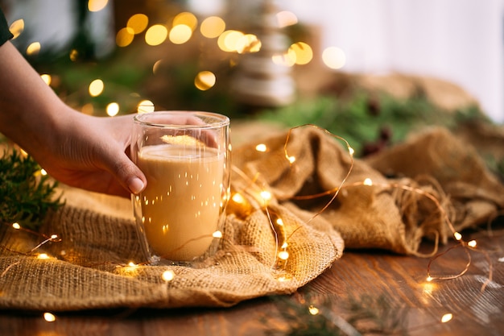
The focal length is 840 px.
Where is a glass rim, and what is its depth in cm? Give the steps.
Location: (210, 124)
Edges: (133, 118), (229, 120)
Span in the image = √((229 - 133)² + (120 - 118)²) = 96 px
True span ≈ 8.0 cm
Depth = focal length · true span / span in the image = 840 · 8.0 / 96 = 70.0 cm
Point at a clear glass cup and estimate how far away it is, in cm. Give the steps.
Location: (181, 184)
Edges: (176, 263), (184, 111)
Span in the image = √((184 - 176)² + (263 - 111)²) = 152 px
True span ≈ 12.5 cm
Depth = focal length · true span / span in the image = 840 · 12.5 / 152 = 69.1 cm
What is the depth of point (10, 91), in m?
0.725
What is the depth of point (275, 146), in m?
0.886
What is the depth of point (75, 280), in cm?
64.5
